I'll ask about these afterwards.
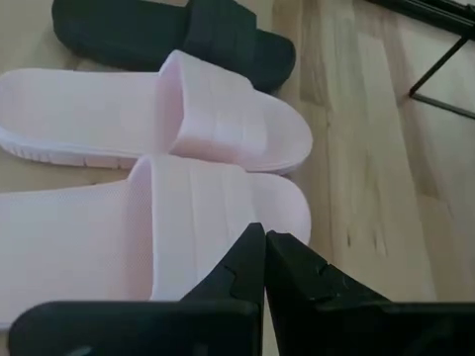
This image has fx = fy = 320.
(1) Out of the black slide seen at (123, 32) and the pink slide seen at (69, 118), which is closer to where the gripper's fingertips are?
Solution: pink slide
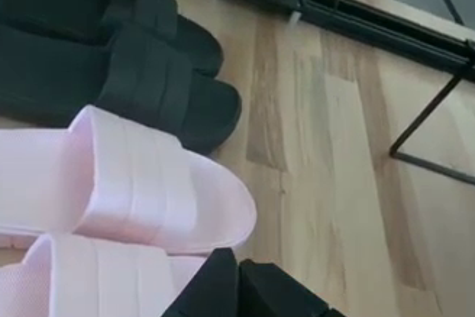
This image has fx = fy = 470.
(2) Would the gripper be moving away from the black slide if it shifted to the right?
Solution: yes
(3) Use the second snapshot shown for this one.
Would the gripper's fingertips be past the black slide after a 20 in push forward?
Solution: yes
